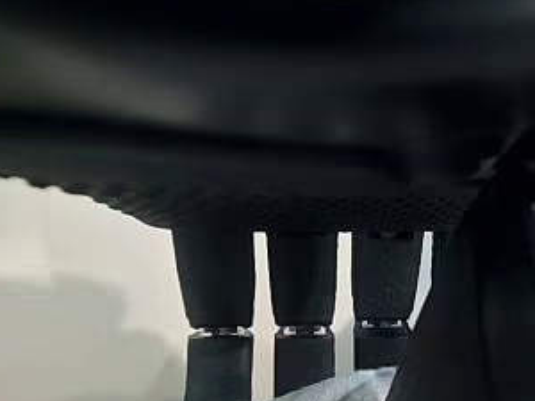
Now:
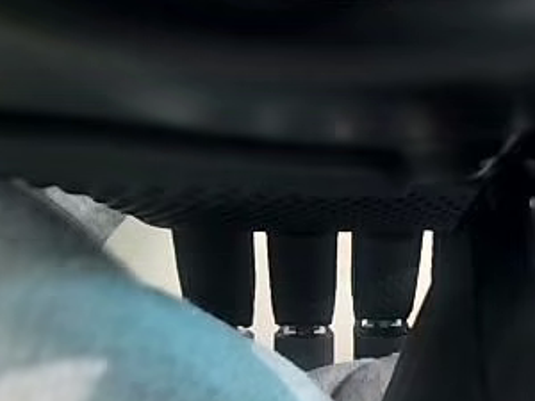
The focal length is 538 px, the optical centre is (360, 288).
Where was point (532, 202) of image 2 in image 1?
on the gripper
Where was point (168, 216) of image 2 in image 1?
on the gripper
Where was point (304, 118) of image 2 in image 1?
on the gripper
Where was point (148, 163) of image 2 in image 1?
on the gripper
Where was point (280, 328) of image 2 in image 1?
on the gripper
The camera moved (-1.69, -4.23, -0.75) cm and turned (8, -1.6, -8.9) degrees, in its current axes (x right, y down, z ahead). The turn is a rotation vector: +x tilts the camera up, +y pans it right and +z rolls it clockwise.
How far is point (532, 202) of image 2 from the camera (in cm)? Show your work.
Same point in image 1: it moves with the camera, so can't triangulate
Estimated depth ≈ 6.6 cm
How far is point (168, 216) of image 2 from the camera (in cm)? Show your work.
Same point in image 1: it moves with the camera, so can't triangulate
Estimated depth ≈ 8.6 cm
